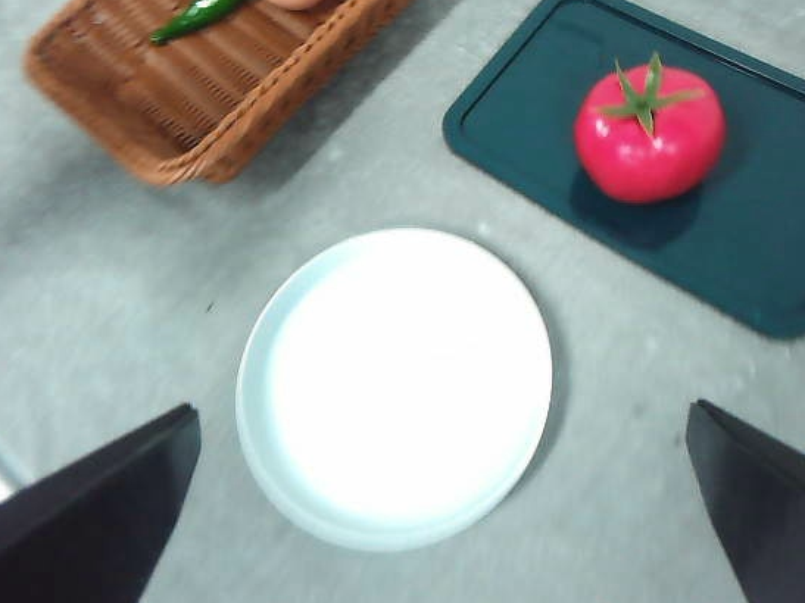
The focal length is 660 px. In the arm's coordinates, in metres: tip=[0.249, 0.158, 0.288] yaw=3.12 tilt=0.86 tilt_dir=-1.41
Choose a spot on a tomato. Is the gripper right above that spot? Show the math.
Tomato: at (649, 131)
Where the gripper would land: (542, 543)
Gap right in the picture: about 0.076 m
Gap up in the picture: about 0.201 m
Picture right, in the arm's axes = (cos(yaw), sin(yaw)) = (cos(3.12), sin(3.12)) = (-1.000, 0.022)
Picture up, in the arm's axes = (-sin(yaw), cos(yaw)) = (-0.022, -1.000)
Move = gap right * picture right + gap up * picture up = 0.076 * (-1.000, 0.022) + 0.201 * (-0.022, -1.000) = (-0.080, -0.199) m
New position = tip + move = (0.249, 0.158) + (-0.080, -0.199) = (0.169, -0.041) m
Distance to move = sqrt((-0.080)^2 + (-0.199)^2) = 0.214 m
Lined up (within 0.02 m)? 0.214 >= 0.02, so no
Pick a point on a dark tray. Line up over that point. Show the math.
Dark tray: at (785, 230)
Where the gripper would land: (542, 543)
Gap right in the picture: about 0.153 m
Gap up in the picture: about 0.169 m
Picture right, in the arm's axes = (cos(yaw), sin(yaw)) = (cos(3.12), sin(3.12)) = (-1.000, 0.022)
Picture up, in the arm's axes = (-sin(yaw), cos(yaw)) = (-0.022, -1.000)
Move = gap right * picture right + gap up * picture up = 0.153 * (-1.000, 0.022) + 0.169 * (-0.022, -1.000) = (-0.157, -0.166) m
New position = tip + move = (0.249, 0.158) + (-0.157, -0.166) = (0.092, -0.008) m
Distance to move = sqrt((-0.157)^2 + (-0.166)^2) = 0.228 m
Lined up before the move (within 0.02 m)? 0.228 >= 0.02, so no
